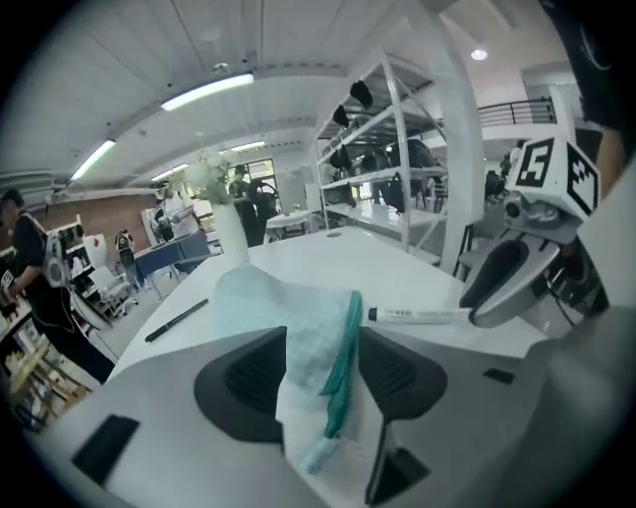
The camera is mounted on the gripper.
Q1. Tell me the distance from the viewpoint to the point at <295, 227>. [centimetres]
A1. About 261.5 centimetres.

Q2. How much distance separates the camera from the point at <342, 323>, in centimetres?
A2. About 14.9 centimetres.

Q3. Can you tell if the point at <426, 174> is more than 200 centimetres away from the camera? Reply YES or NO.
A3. NO.

